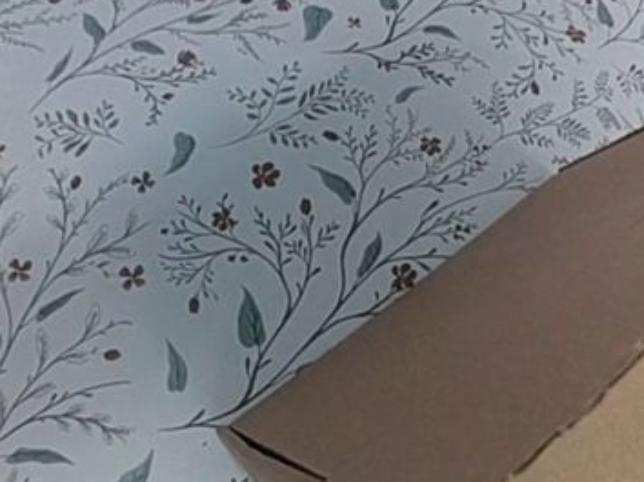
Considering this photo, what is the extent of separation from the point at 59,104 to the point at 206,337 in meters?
0.17

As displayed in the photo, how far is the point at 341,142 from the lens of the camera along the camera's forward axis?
364mm

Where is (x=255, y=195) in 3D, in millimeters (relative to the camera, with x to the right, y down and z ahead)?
(-37, -25, 342)

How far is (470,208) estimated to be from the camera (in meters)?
0.36

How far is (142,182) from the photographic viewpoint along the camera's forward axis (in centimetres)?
33.3

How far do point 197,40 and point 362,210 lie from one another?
0.493 feet

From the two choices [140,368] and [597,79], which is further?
[597,79]

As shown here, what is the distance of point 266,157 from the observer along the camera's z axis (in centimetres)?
35.2

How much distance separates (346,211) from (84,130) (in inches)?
6.25

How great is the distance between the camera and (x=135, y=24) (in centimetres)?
37.0

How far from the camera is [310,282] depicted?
1.082 feet

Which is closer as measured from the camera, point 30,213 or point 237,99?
point 30,213

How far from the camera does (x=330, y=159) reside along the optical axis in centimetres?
35.9

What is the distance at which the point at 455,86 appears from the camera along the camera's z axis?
1.299 ft

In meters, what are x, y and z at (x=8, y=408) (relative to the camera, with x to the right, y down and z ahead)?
(-0.159, 0.083, 0.278)

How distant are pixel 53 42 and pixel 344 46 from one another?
0.19 meters

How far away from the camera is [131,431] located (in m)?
0.29

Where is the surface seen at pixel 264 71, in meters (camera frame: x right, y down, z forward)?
(-0.036, -0.104, 0.373)

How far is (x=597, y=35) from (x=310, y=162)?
273mm

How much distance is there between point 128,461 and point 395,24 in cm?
32.0

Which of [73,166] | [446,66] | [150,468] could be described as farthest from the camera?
[446,66]

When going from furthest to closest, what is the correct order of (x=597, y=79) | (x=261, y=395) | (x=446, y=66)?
(x=597, y=79) → (x=446, y=66) → (x=261, y=395)
